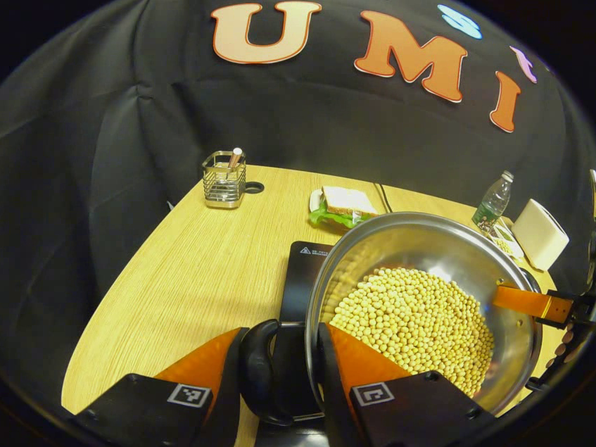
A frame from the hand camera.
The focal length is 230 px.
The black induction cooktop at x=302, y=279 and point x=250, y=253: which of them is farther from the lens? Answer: point x=250, y=253
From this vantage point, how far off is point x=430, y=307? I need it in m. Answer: 0.213
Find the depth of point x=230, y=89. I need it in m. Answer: 0.498
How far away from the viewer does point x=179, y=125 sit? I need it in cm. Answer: 56.3
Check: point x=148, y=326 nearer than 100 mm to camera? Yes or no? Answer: no
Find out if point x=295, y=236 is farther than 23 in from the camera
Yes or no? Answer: no
